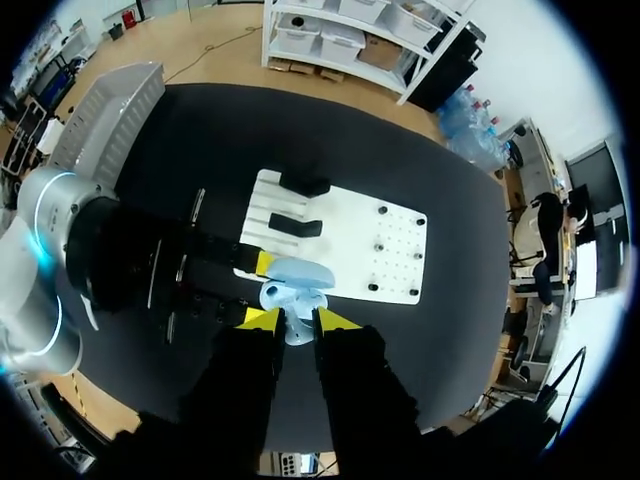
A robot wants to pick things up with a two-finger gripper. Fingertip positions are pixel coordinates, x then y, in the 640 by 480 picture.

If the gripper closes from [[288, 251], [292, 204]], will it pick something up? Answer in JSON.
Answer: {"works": true}

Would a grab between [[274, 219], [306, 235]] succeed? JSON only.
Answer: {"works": false, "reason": "too_narrow"}

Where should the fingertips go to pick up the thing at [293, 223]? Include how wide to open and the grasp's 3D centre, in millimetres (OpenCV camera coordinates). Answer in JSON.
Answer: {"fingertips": [[290, 243], [296, 213]], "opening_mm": 42, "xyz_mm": [-19, -7, 283]}

